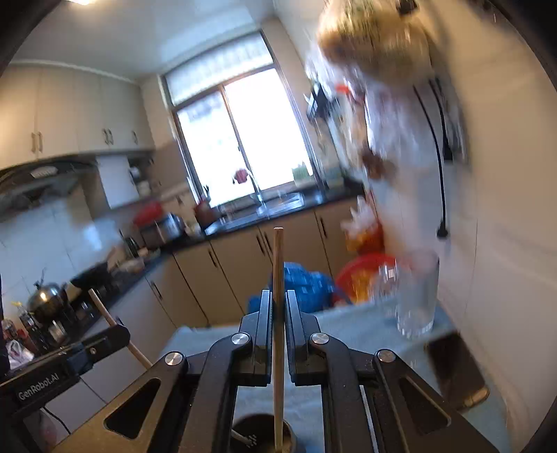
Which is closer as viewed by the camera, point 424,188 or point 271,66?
point 424,188

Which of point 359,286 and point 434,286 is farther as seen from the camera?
point 359,286

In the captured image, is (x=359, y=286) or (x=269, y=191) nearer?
(x=359, y=286)

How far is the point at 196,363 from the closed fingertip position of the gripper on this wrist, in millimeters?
73

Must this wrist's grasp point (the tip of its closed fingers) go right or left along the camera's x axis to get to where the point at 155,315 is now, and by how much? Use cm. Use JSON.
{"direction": "left", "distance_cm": 76.8}

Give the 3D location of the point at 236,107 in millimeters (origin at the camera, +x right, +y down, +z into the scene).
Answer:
(-355, -1247, 1698)

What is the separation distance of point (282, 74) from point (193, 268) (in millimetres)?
1847

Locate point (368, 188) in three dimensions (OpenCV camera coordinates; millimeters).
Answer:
(532, -298, 1107)

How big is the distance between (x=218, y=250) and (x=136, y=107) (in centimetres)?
169.3

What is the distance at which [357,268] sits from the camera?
83.9 cm

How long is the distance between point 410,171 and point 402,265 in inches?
16.67

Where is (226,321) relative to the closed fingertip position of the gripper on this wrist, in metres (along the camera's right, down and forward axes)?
(-0.410, 0.647, 1.572)

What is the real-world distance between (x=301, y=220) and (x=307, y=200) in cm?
19.6

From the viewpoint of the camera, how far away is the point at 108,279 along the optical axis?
42.46 inches

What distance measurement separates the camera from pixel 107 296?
0.94m

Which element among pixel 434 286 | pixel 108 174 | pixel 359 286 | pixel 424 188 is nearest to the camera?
pixel 434 286

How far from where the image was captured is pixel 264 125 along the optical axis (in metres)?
1.74

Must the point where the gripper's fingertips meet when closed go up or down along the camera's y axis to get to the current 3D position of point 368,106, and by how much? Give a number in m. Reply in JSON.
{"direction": "up", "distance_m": 0.370}

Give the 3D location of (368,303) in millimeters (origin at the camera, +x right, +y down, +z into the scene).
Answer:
(224, 149, 462)

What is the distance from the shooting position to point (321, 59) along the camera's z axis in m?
0.33

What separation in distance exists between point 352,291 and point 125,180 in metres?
1.81

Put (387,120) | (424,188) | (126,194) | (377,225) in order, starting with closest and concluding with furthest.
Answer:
(387,120), (424,188), (377,225), (126,194)

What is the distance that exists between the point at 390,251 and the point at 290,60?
1788 millimetres

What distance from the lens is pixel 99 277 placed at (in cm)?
98.8

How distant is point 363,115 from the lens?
62.2 centimetres

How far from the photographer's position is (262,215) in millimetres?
1461

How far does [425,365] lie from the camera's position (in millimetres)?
251
